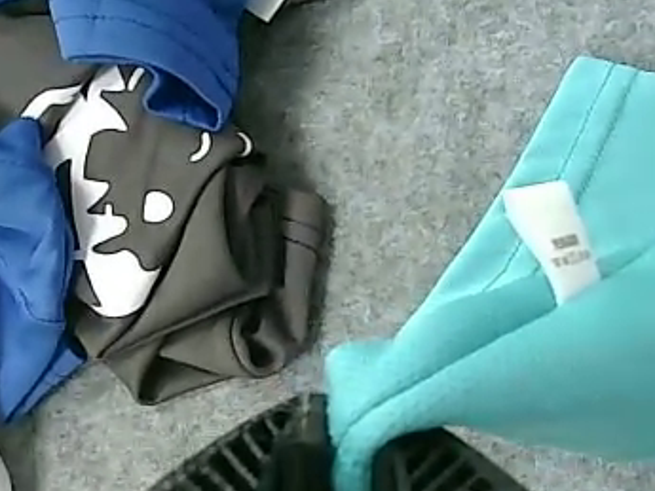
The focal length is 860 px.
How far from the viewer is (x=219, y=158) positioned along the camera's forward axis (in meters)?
0.27

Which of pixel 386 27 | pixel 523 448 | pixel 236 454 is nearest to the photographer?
pixel 236 454

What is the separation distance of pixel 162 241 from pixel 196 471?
0.17 m

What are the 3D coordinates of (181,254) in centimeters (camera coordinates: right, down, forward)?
(-4.6, 0.3, 27.6)

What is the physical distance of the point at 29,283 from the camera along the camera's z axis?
28.6cm

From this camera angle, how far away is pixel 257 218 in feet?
0.92

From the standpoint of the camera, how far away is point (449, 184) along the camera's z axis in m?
0.28

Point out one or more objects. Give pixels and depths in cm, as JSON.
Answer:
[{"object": "dark printed shirt", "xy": [162, 256], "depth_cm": 27.6}]

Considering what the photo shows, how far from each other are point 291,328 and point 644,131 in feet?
0.41

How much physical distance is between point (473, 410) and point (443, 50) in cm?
18.2

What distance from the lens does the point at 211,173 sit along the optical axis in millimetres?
270

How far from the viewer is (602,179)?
248 millimetres

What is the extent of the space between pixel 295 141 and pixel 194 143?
3.9cm

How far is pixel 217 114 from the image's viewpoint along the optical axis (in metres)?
0.28

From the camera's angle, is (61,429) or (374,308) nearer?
(374,308)

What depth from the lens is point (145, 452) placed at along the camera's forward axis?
1.009 ft

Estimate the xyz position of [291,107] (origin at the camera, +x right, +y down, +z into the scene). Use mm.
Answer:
(-12, -48, 301)
